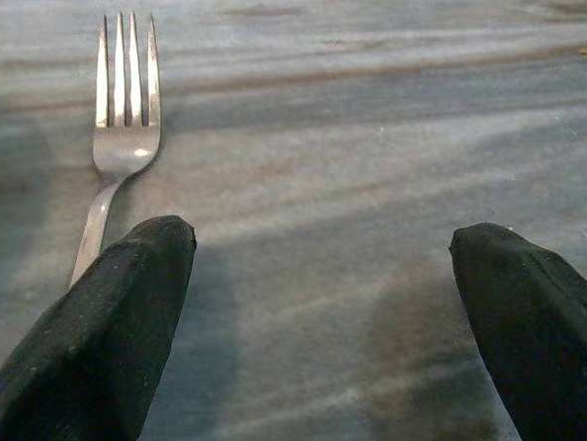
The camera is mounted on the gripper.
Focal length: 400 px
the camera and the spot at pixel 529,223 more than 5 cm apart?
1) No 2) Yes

2

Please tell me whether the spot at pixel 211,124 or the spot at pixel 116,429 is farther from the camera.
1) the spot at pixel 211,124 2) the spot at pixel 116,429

1

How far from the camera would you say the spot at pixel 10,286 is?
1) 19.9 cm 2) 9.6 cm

2

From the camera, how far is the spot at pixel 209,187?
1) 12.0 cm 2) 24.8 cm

1

